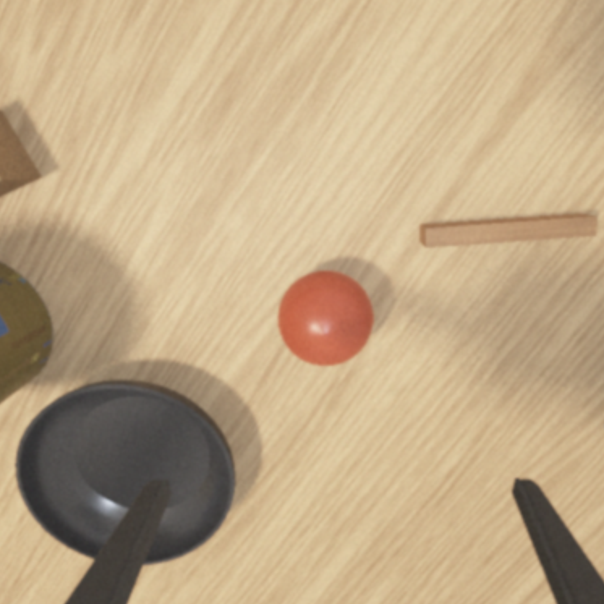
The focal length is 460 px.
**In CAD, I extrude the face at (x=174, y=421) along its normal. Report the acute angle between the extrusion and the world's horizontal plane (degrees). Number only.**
90

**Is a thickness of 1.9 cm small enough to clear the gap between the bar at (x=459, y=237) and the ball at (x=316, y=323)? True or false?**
True

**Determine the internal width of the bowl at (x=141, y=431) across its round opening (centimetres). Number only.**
9.1

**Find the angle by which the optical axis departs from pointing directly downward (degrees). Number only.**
18

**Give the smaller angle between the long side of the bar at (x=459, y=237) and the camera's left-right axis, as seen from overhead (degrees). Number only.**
5

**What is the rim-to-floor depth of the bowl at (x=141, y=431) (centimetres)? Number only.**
1.8

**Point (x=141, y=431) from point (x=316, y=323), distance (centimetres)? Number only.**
11.2

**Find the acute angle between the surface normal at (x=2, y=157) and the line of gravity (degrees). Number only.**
90

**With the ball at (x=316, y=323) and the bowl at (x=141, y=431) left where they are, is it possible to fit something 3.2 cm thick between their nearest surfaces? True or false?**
True

